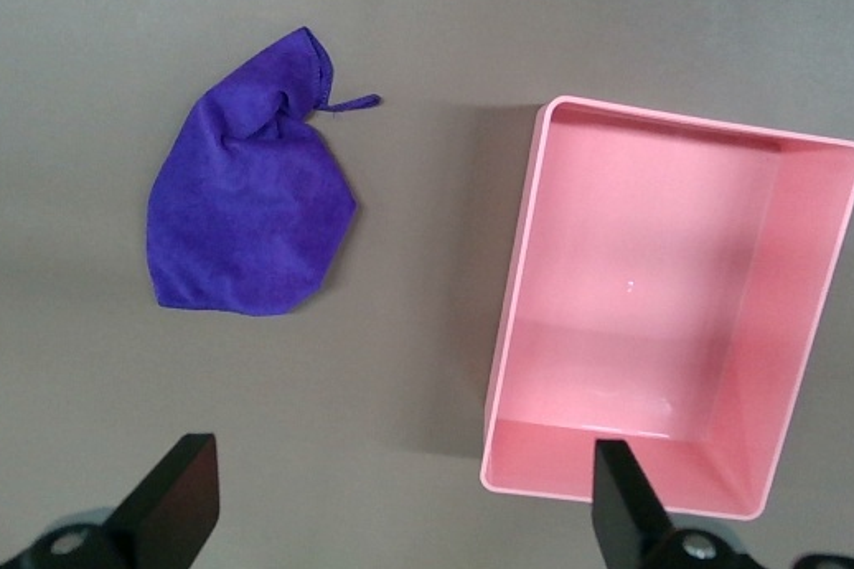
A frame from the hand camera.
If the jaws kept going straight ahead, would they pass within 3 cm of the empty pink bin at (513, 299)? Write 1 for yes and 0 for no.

0

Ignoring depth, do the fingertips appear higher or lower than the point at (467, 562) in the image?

In the image, the fingertips appear higher than the point at (467, 562).

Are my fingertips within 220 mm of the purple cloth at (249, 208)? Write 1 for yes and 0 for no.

0

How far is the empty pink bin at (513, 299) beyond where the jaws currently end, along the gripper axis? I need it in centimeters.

32.3 cm along the approach axis.

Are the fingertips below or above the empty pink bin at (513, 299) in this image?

The fingertips appear below the empty pink bin at (513, 299) in the image.

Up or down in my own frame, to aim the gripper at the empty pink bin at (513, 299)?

You'd move down.

